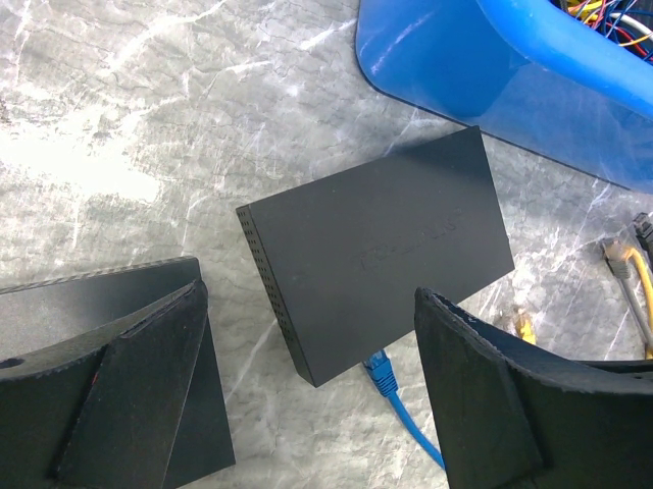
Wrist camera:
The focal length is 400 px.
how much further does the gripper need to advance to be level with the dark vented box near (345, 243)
approx. 2.1 inches
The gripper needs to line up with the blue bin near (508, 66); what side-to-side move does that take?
right: 3.2 inches
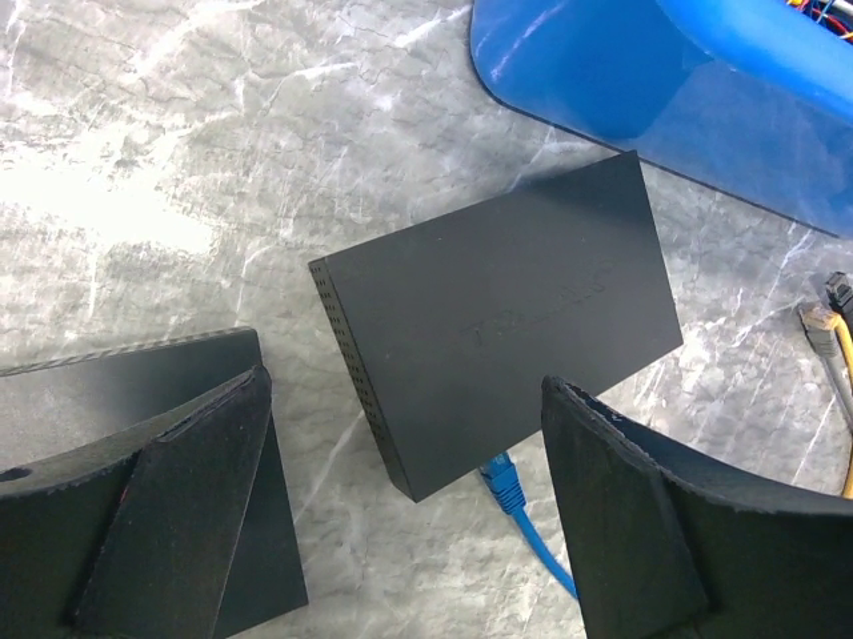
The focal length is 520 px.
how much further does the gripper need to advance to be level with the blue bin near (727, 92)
approx. 3.4 inches
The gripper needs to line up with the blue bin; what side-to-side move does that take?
right: 4.1 inches
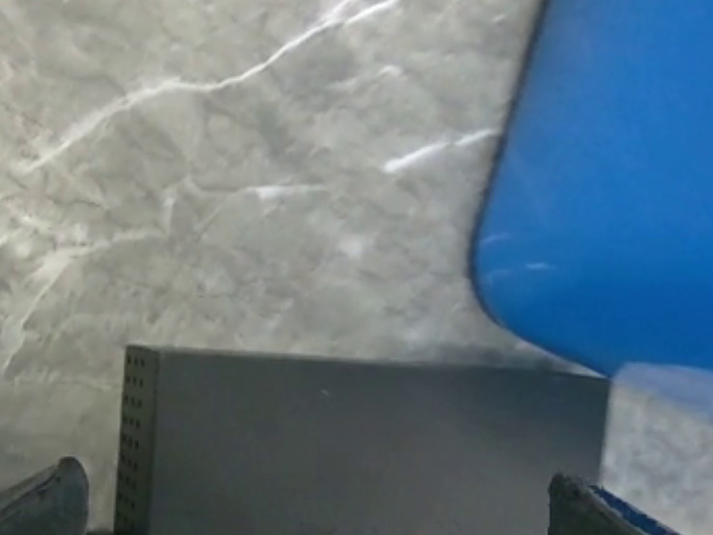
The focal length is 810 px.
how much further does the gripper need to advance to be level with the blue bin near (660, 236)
approx. 2.6 inches
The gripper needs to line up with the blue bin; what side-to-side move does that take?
right: 3.0 inches
